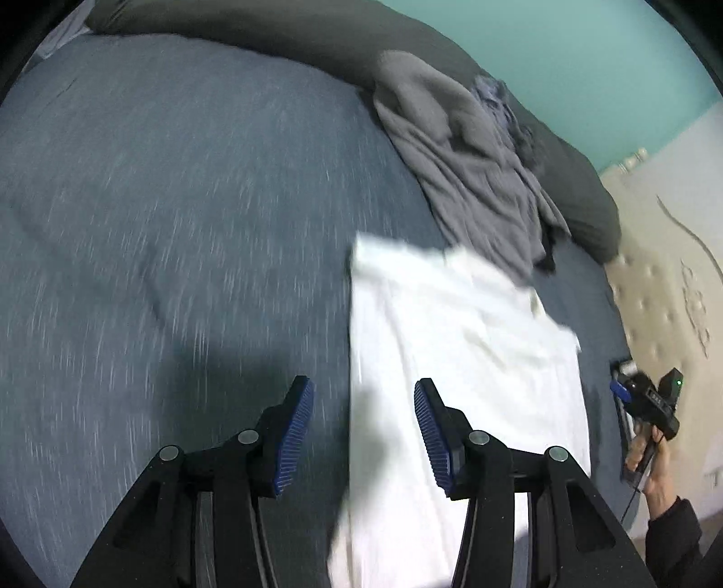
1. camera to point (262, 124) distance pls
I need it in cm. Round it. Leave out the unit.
26
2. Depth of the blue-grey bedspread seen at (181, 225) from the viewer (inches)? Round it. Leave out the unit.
7
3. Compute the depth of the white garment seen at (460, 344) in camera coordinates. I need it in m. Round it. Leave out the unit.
0.24
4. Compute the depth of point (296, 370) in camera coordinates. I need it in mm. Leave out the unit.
170
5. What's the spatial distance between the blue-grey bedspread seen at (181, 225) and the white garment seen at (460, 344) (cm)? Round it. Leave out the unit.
25
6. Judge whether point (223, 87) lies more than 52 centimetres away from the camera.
No.
